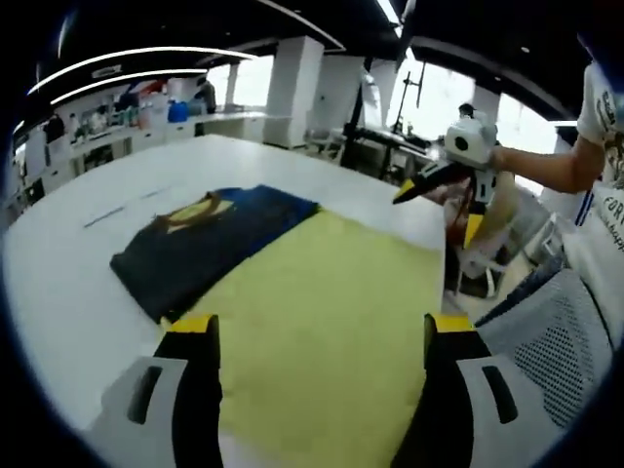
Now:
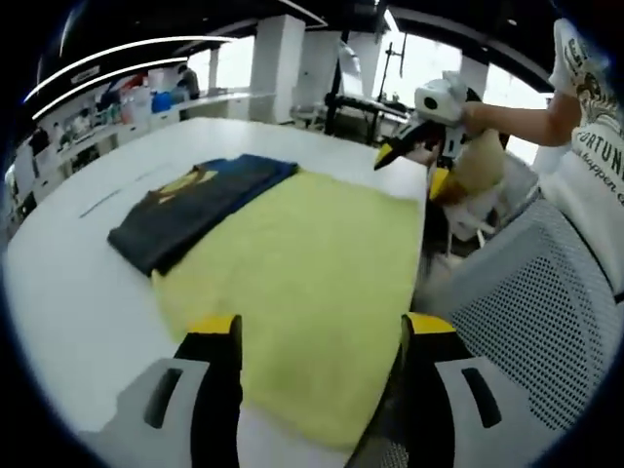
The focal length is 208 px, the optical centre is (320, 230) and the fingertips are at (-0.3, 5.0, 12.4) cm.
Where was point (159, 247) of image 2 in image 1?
[167, 288]
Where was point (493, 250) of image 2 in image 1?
[517, 316]
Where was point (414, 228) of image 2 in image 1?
[436, 280]
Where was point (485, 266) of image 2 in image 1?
[507, 331]
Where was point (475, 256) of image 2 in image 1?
[499, 319]
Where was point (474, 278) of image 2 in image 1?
[495, 342]
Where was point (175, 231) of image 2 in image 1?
[184, 271]
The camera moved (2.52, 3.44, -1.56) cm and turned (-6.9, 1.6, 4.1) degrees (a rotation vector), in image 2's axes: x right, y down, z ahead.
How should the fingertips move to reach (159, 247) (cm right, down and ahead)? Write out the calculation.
In image 1: (167, 288)
Lens distortion: too large to triangulate
Depth by eye ≈ 19.2 cm
Right of the camera ≈ -19.3 cm
Down from the camera ≈ 2.0 cm
From the fingertips = (right, down, depth) − fingertips = (-19.3, 2.0, 19.2) − (-0.3, 5.0, 12.4) = (-19.0, -3.0, 6.8) cm
If I closed now, would that point be between the fingertips? no
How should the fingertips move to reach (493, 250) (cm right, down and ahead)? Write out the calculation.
In image 1: (517, 316)
Lens distortion: too large to triangulate
Depth by eye ≈ 13.6 cm
Right of the camera ≈ 15.4 cm
Down from the camera ≈ 1.8 cm
From the fingertips = (right, down, depth) − fingertips = (15.4, 1.8, 13.6) − (-0.3, 5.0, 12.4) = (15.7, -3.2, 1.2) cm
If I closed now, would that point be between the fingertips? no
